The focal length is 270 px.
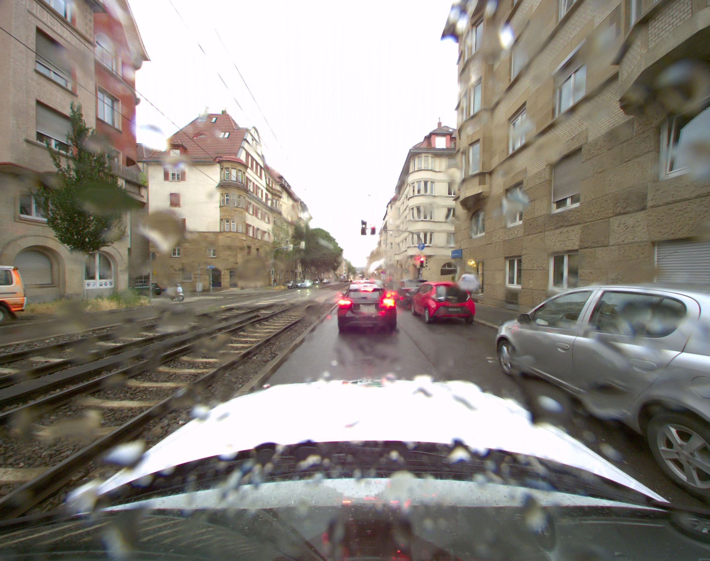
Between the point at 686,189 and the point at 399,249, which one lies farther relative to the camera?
the point at 399,249

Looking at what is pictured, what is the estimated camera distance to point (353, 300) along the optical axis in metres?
7.72

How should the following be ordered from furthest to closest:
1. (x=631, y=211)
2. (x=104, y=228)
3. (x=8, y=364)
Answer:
1. (x=104, y=228)
2. (x=631, y=211)
3. (x=8, y=364)

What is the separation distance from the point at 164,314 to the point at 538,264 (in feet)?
52.1

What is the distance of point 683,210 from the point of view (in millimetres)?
5573

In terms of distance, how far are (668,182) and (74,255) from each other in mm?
24632

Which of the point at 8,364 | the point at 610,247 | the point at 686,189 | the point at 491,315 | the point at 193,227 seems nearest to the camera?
the point at 8,364

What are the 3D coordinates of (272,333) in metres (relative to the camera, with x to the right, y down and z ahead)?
(-2.68, 1.66, 8.18)

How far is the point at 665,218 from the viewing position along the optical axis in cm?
592

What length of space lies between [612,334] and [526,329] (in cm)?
126

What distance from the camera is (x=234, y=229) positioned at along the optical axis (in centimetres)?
3434

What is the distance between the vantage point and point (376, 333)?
298 inches

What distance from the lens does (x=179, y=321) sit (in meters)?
9.98

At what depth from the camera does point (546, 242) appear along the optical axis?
384 inches

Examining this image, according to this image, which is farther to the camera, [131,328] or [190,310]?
[190,310]

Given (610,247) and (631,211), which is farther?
(610,247)

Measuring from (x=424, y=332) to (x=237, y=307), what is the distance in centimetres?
1031

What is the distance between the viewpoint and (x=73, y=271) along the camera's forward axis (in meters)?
15.0

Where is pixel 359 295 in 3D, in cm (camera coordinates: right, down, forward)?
(-2, 49, 776)

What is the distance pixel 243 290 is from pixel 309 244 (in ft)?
78.5

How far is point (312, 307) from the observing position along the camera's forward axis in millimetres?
16097

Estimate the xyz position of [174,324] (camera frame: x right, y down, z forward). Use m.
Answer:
(-6.75, 1.63, 9.67)

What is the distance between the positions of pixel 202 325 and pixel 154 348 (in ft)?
10.8
